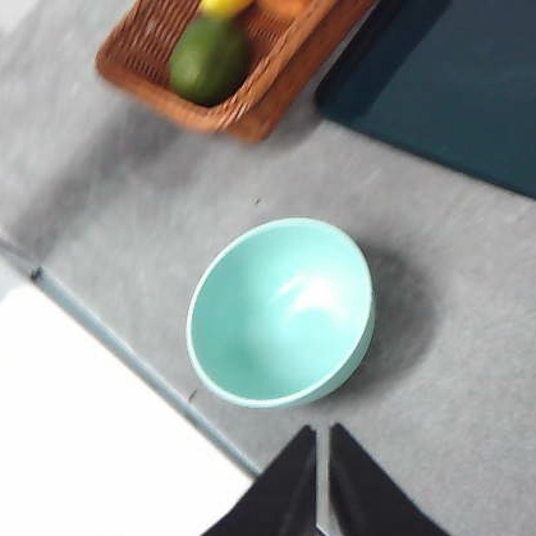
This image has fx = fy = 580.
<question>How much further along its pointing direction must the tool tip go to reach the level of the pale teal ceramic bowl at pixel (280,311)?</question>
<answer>266 mm</answer>
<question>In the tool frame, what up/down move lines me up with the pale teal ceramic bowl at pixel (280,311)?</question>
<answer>76 mm down</answer>
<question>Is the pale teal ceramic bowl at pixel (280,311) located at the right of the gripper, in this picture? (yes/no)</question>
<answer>no</answer>
